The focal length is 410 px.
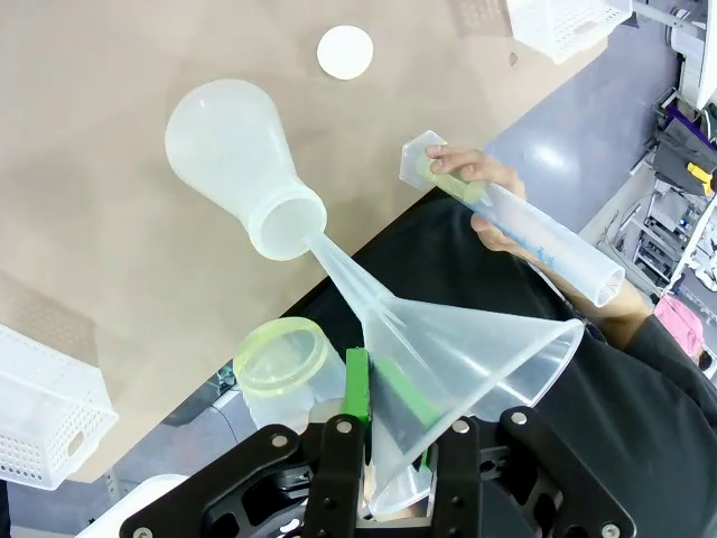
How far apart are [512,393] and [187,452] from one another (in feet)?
7.942

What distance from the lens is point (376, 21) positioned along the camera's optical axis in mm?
335

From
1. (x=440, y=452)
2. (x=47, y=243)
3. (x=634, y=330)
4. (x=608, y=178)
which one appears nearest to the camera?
(x=440, y=452)

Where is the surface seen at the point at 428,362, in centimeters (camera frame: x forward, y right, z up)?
(12.4, 2.2, -2.7)

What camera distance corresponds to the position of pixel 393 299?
0.517 ft

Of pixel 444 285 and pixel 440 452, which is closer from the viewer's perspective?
pixel 440 452

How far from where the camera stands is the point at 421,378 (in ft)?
0.396

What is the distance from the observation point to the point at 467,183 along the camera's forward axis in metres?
0.382

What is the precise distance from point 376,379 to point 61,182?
0.316m

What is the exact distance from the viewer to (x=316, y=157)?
40.2 cm

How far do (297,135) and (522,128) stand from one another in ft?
6.324

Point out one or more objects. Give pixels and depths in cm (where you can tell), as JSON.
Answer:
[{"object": "solutions", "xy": [279, 363]}, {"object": "flask", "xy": [230, 150], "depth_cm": 24.7}, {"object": "funnel", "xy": [449, 359], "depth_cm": 12.2}]

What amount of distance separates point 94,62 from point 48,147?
79 millimetres

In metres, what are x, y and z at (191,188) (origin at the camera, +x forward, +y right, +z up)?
(0.350, -0.157, 0.082)

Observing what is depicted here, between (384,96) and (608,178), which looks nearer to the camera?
(384,96)

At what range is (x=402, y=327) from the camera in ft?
0.468

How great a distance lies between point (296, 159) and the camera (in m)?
0.391

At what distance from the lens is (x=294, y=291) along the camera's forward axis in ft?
1.668
